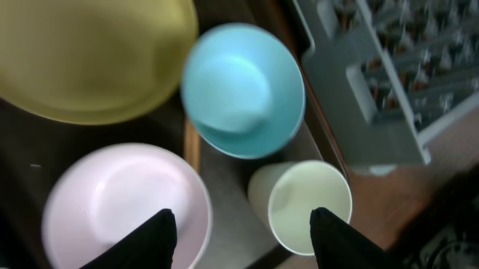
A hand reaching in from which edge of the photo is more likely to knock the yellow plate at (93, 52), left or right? Left.
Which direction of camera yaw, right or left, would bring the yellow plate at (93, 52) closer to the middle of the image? Left.
